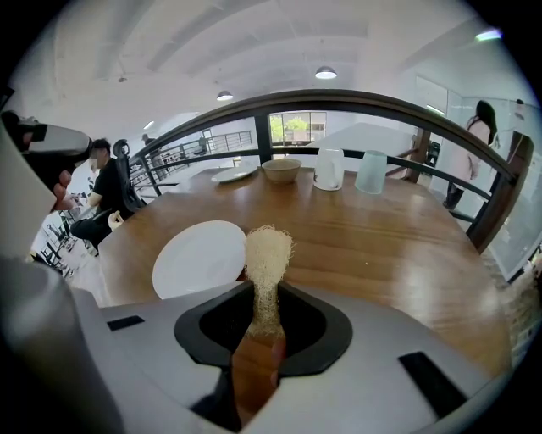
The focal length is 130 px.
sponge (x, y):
[268, 250]
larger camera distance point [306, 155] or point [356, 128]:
point [356, 128]
